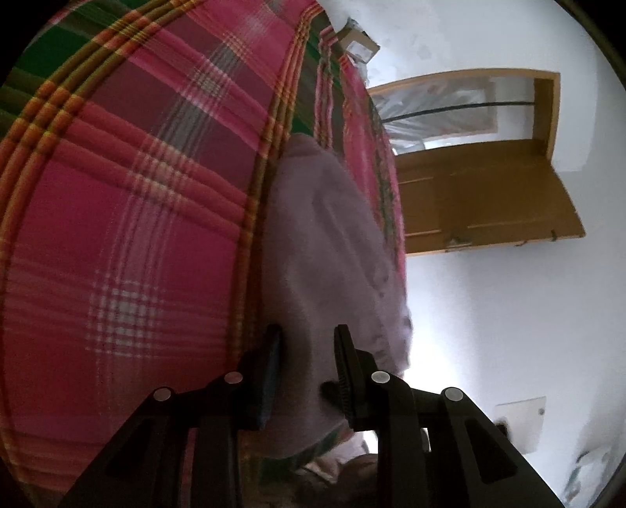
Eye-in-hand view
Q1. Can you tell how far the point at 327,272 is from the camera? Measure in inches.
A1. The depth is 6.0 inches.

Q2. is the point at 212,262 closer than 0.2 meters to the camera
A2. Yes.

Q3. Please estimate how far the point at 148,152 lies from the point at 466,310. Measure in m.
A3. roughly 1.666 meters

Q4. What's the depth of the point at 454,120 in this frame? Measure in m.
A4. It's roughly 1.426 meters from the lens.

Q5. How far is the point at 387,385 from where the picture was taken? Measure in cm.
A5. Depth: 7.3 centimeters.

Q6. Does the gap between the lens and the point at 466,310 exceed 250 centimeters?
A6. No.

